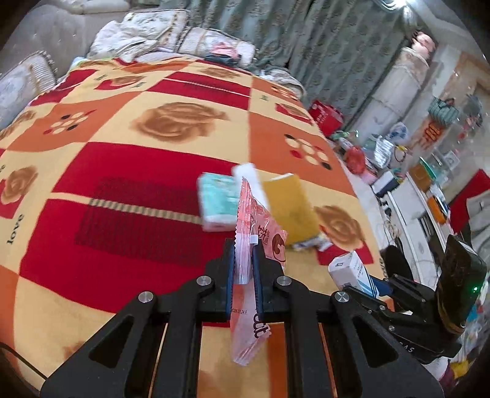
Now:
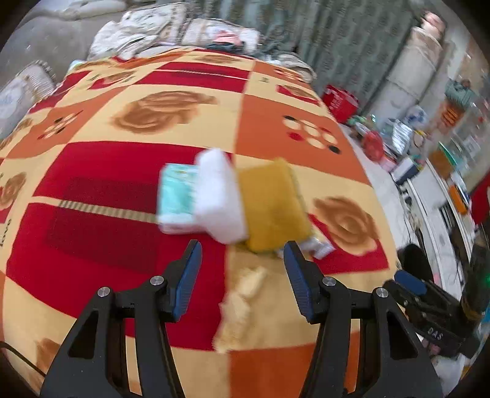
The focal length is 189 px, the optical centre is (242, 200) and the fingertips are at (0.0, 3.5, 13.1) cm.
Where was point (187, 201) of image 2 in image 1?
[227, 205]
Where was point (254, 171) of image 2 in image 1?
[274, 183]
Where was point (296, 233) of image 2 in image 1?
[311, 231]
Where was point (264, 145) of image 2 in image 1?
[272, 161]
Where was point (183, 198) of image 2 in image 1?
[224, 202]
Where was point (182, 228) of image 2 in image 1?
[224, 227]
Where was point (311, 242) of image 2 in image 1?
[317, 239]
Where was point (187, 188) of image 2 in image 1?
[225, 194]
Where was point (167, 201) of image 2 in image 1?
[212, 204]
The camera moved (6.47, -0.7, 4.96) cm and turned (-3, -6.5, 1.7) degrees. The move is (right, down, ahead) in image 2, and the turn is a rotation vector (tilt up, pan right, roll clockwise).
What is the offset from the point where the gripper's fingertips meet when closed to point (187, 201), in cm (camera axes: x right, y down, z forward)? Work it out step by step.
Match in image 1: (227, 205)
Lens distortion: small
Without the rotation = (227, 205) rotated by (3, 6.5, -1.7) degrees = (248, 195)
Disparity in x = 248 - 187 = 61 px
Pixels from centre = 248 - 242 = 6 px
Depth = (focal length × move right - pixels from centre × move ahead) / disparity = (189 × 6.47 - 6 × 4.96) / 61 = (1222.83 - 29.76) / 61 = 1193.07 / 61 = 19.6 cm
Right of the camera ≈ -5.9 cm
Down from the camera ≈ 0.2 cm
Offset = (right, down, depth) - fingertips = (-5.9, 0.2, 19.6) - (0.0, 3.5, 13.1) = (-5.9, -3.3, 6.5) cm
Between the fingers? no
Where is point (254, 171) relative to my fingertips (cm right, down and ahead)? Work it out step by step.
Match in image 1: (274, 183)
Lens distortion: small
Without the rotation = (274, 183) rotated by (3, 6.5, -1.7) degrees = (296, 171)
Disparity in x = 296 - 254 = 42 px
Pixels from centre = 296 - 242 = 54 px
Depth = (focal length × move right - pixels from centre × move ahead) / disparity = (189 × 6.47 - 54 × 4.96) / 42 = (1222.83 - 267.84) / 42 = 954.99 / 42 = 22.7 cm
Right of the camera = (x - centre x) × depth / focal length = (254 - 242) × 22.7 / 189 = 1.4 cm
Down from the camera = (y - centre y) × depth / focal length = (171 - 200) × 22.7 / 189 = -3.5 cm
Offset = (right, down, depth) - fingertips = (1.4, -3.5, 22.7) - (0.0, 3.5, 13.1) = (1.4, -7.0, 9.6) cm
Between the fingers? no
